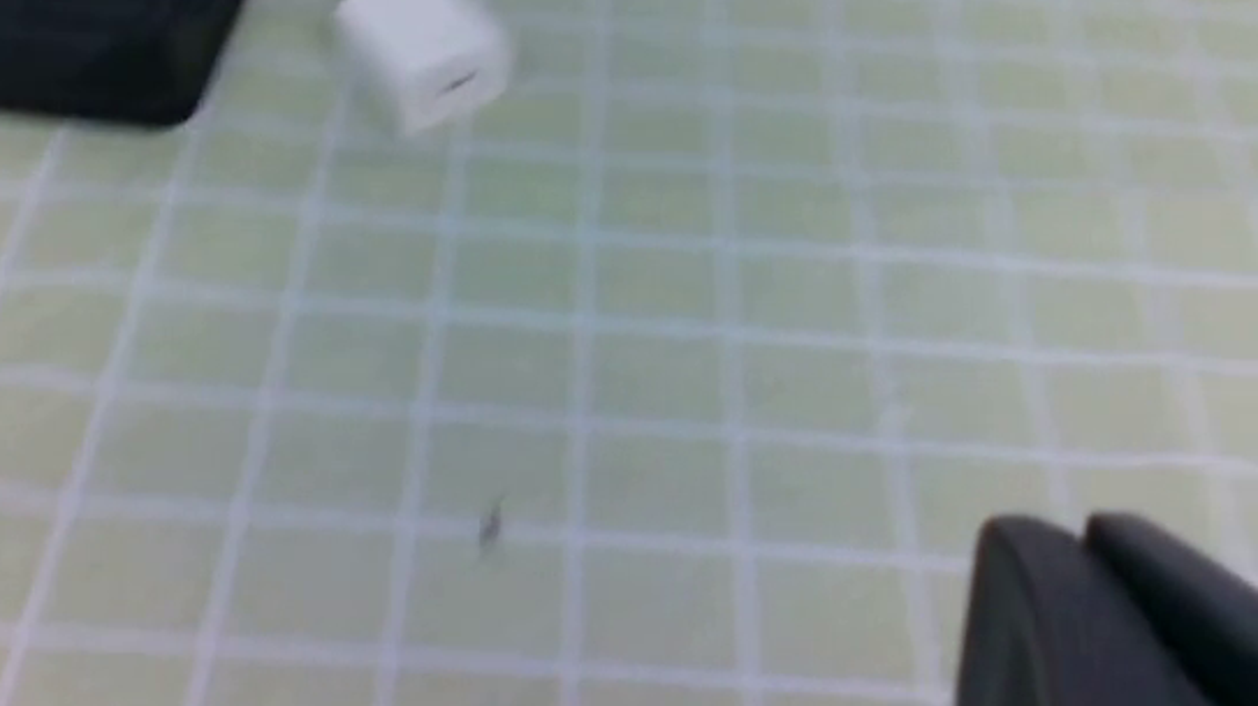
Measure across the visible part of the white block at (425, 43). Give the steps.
Real size ≈ 5.3 cm
Edges: (369, 85), (477, 6)
Size in the image = √((477 − 369)² + (85 − 6)²) = 134 px
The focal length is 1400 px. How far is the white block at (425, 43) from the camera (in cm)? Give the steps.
Distance = focal length × real size / size in the image = 1400 × 5.3 / 134 = 55.4 cm
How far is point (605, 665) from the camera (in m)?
0.39
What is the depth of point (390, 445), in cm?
43.7
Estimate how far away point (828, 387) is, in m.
0.47
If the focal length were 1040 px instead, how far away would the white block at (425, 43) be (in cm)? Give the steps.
Distance = focal length × real size / size in the image = 1040 × 5.3 / 134 = 41.1 cm
